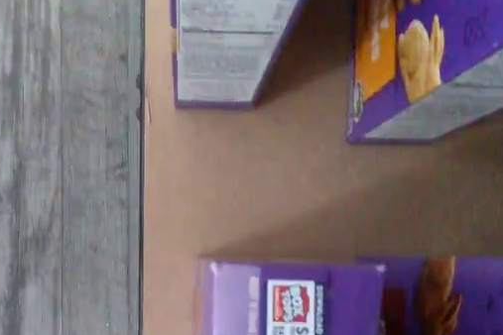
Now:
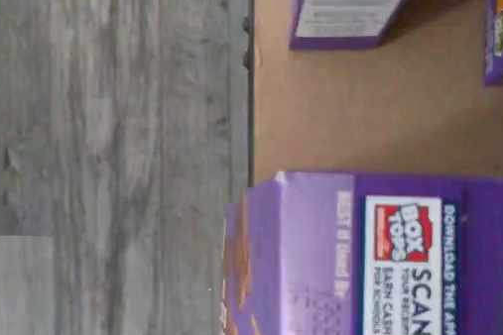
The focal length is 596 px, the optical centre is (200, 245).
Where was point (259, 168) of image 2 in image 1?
[148, 214]
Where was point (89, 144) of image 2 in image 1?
out of view
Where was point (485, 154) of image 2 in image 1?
[346, 205]
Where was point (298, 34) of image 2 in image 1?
[179, 97]
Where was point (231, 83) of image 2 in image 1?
[129, 131]
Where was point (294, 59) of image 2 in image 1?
[179, 115]
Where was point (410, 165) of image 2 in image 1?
[282, 213]
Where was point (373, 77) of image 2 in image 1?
[250, 135]
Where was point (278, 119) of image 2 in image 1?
[166, 169]
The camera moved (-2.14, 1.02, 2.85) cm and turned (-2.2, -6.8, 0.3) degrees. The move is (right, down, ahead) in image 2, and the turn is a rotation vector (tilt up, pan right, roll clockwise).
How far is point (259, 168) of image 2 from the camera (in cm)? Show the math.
Match in image 1: (148, 214)
Lens distortion: small
With the camera's turn undone = (148, 214) rotated by (2.2, 6.8, -0.3) degrees = (219, 191)
Disparity in x = 219 - 259 = -40 px
Pixels from centre = 219 - 200 = 19 px
Depth = (focal length * move right - pixels from centre * move ahead) / disparity = (596 * (-2.14) - 19 * 2.85) / (-40) = (-1275.44 - 54.15) / (-40) = -1329.59 / (-40) = 33.2 cm
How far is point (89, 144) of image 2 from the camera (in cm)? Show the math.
Match in image 1: out of view, so can't triangulate
Depth ≈ 41.1 cm
